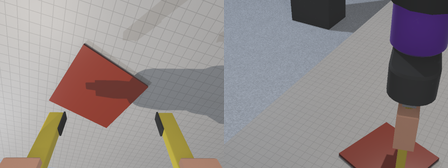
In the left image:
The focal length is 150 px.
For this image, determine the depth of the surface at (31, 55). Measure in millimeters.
Around 178 mm

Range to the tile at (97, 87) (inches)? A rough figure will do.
Around 8 in

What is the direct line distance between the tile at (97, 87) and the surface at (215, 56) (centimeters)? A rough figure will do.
Around 15 cm

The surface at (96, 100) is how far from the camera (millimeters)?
Around 209 mm

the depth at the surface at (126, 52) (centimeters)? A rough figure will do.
Around 18 cm

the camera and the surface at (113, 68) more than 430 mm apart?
No

